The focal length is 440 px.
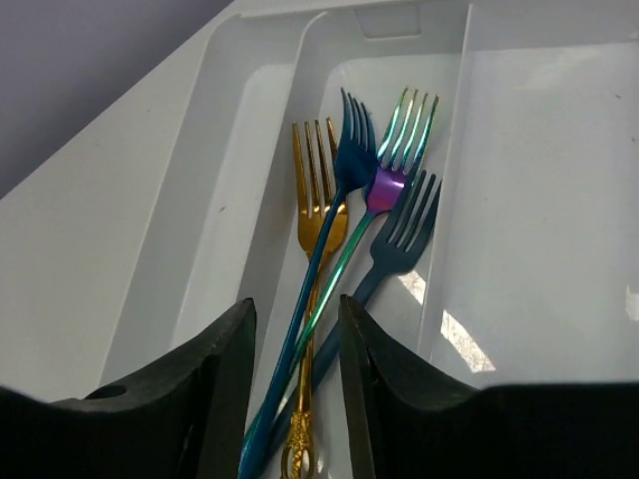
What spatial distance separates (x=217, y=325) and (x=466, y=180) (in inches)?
5.69

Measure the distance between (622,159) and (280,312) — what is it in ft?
0.548

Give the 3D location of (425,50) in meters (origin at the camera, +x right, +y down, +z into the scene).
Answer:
(0.056, -0.099, 0.235)

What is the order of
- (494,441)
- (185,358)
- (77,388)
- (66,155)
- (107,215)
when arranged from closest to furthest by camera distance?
(494,441) < (185,358) < (77,388) < (107,215) < (66,155)

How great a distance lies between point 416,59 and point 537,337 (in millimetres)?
153

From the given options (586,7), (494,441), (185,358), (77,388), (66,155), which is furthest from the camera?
(66,155)

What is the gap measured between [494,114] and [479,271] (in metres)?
0.079

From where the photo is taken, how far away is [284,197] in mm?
222

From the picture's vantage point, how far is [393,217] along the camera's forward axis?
0.209 m

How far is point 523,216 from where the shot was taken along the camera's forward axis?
0.642ft

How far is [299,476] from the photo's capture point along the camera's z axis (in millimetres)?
184

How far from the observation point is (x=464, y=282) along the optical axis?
19.5 cm

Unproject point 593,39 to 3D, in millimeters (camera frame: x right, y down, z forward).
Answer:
(127, -93, 207)

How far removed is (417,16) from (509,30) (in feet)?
0.145

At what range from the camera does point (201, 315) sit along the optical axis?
238mm

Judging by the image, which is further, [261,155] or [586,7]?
[261,155]

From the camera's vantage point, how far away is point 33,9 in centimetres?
28.2

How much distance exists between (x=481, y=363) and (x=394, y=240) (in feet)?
0.213

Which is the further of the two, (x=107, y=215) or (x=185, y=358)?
(x=107, y=215)

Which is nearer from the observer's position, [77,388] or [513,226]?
[513,226]

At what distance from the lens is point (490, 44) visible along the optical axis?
0.223 metres

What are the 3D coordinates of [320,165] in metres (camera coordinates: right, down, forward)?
(0.001, -0.038, 0.228)

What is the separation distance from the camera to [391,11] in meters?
0.218
